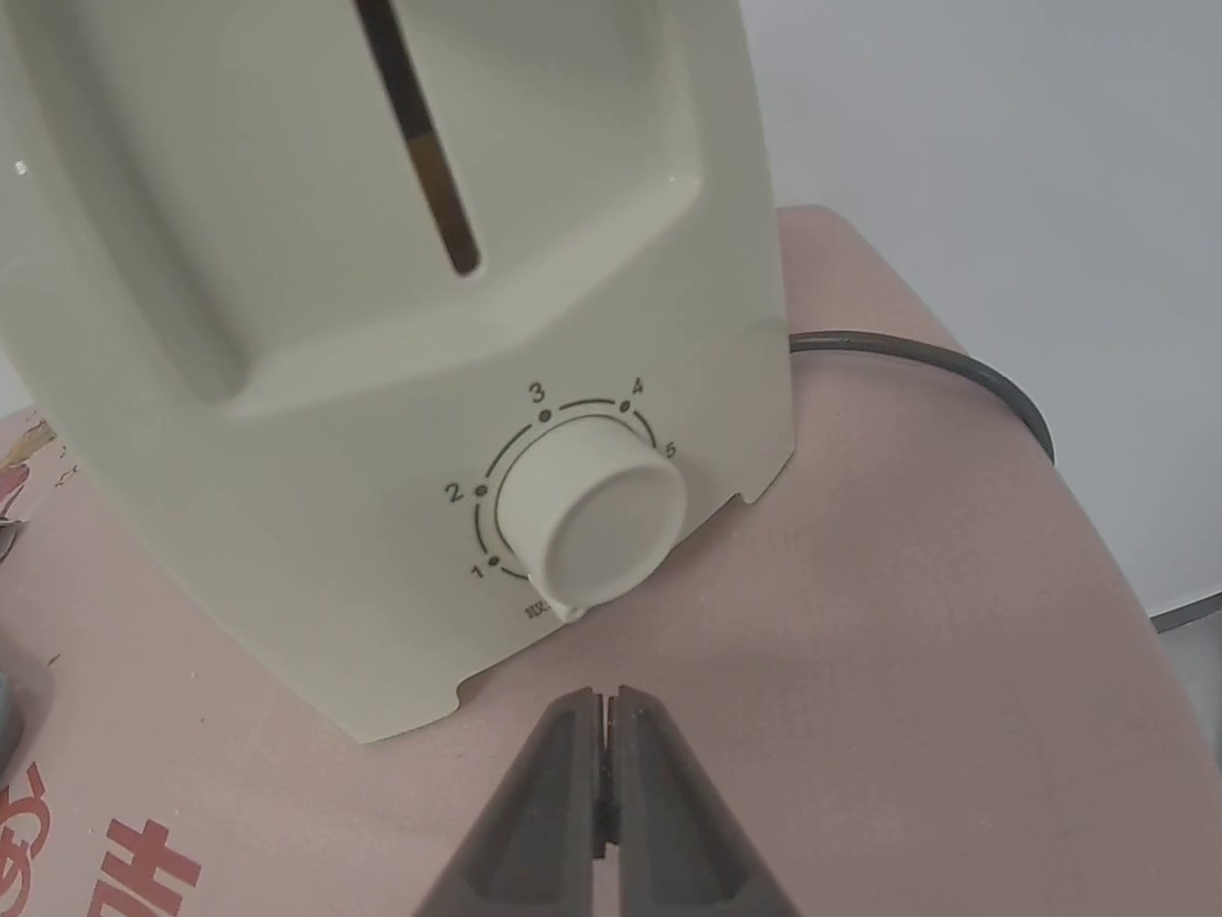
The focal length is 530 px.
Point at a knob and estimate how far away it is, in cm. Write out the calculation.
Pixel: (608, 515)
Edges: (520, 562), (661, 454)
Size in pixels = √((661 − 520)² + (562 − 454)²) = 178 px
True size ≈ 2.6 cm
Depth = focal length × true size / size in pixels = 530 × 2.6 / 178 = 7.7 cm
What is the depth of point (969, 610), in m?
0.094
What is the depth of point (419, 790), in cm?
8.9
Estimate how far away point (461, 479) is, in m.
0.076
